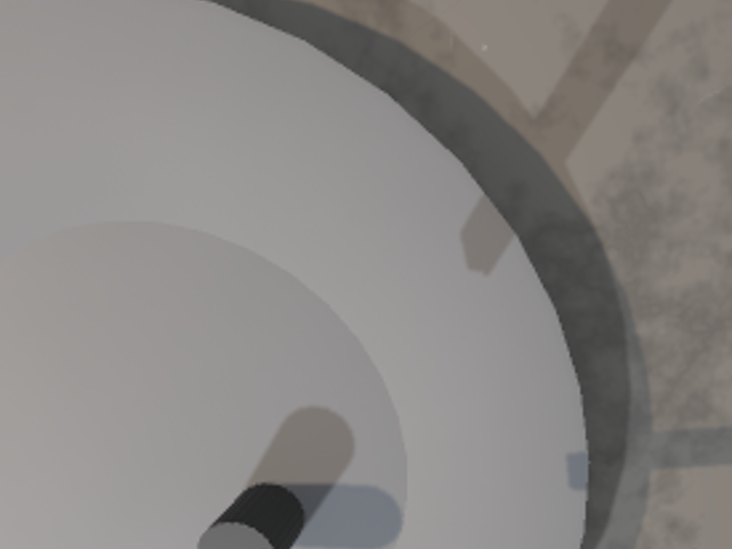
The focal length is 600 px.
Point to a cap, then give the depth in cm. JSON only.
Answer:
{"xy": [254, 529], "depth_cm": 17.3}

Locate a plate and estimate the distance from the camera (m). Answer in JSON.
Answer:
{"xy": [129, 355], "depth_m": 0.204}

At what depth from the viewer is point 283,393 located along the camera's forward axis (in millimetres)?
193

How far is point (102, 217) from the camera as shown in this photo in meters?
0.200

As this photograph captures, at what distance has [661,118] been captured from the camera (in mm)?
161

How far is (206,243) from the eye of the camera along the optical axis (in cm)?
19.3
